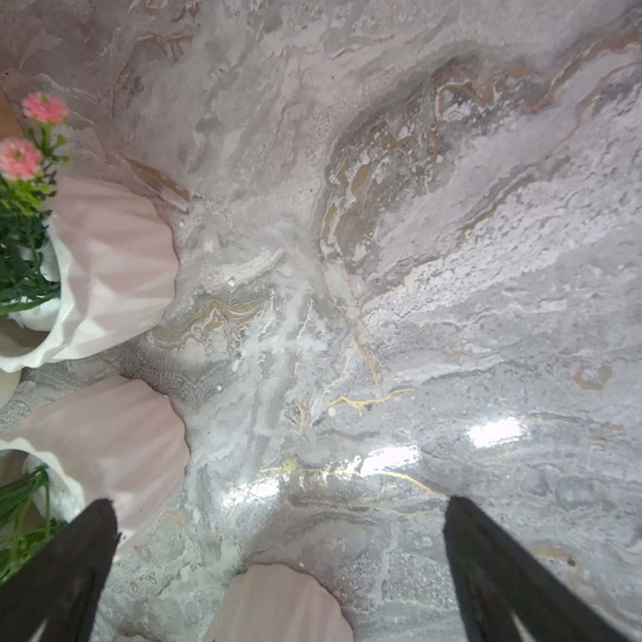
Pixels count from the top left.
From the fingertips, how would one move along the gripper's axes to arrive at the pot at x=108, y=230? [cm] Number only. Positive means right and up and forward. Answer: -8.0, 4.5, 10.5
